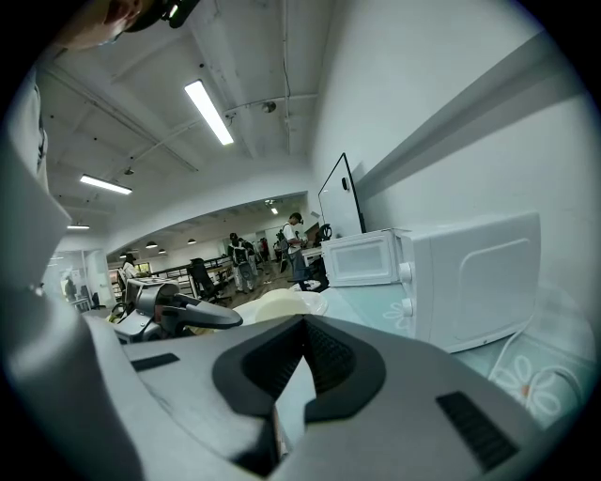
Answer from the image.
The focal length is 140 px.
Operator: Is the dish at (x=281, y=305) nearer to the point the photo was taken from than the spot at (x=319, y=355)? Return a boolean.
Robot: False
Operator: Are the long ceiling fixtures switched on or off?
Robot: The long ceiling fixtures are switched on.
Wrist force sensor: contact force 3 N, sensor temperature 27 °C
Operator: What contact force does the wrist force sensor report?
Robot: The wrist force sensor reports a contact force of 3 N.
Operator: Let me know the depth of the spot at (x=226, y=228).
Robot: 14.1 feet
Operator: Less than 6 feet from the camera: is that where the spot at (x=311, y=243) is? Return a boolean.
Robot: False
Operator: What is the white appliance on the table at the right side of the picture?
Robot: A microwave oven
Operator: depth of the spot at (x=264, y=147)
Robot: 9.5 feet
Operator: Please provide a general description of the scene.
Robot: A grey and black gripper is in the foreground, facing a table with a pale blue floral covering that holds a white microwave and a pale yellow dish. Behind the table is a large indoor room with white walls, lit ceiling fixtures and several people in the background.
